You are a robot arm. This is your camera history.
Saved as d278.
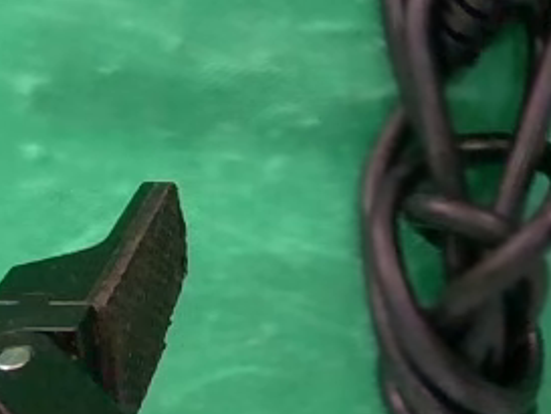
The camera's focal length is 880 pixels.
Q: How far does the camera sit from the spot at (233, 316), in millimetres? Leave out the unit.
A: 245
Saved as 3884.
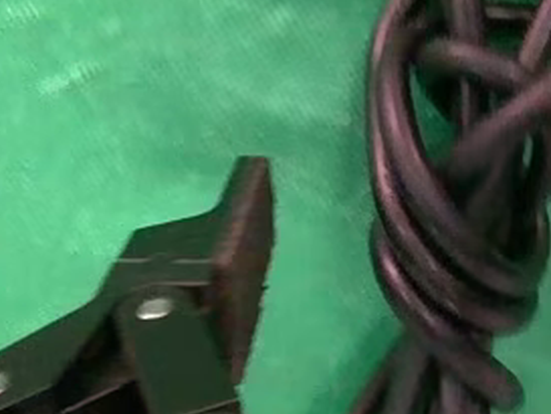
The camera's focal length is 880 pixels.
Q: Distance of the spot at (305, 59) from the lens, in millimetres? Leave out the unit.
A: 217
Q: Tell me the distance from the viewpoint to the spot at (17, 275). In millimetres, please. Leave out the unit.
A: 238
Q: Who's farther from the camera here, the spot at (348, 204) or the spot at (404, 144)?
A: spot at (348, 204)
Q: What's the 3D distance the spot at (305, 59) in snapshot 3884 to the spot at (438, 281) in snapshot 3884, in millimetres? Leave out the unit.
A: 65
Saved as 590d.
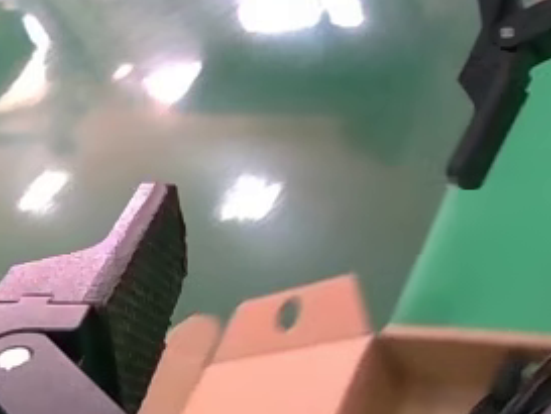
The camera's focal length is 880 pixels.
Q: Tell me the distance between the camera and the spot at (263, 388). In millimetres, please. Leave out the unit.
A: 635
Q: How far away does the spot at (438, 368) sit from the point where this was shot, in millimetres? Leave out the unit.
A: 562
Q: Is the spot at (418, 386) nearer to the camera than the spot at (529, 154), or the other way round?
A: spot at (418, 386)
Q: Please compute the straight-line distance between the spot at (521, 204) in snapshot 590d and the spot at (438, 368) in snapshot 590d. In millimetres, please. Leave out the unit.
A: 178
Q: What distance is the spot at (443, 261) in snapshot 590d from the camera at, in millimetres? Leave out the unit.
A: 668
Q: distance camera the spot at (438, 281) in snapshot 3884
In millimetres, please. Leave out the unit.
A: 192
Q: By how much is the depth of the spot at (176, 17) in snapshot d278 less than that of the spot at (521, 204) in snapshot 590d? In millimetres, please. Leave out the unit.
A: 450
